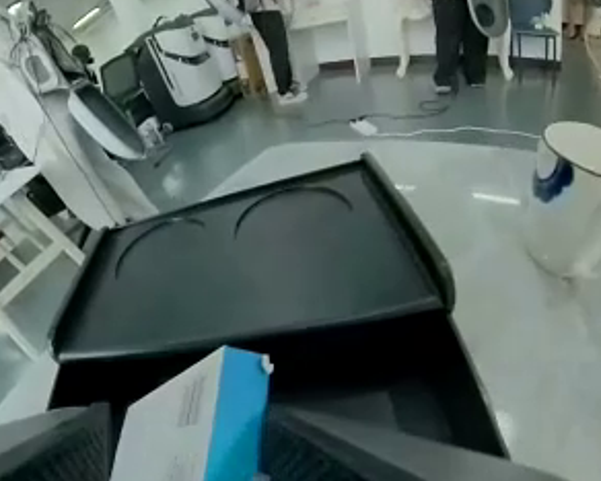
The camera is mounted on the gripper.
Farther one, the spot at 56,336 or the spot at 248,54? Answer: The spot at 248,54.
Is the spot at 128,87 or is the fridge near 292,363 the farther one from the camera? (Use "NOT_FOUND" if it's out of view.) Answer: NOT_FOUND
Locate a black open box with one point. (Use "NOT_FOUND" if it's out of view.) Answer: 256,270
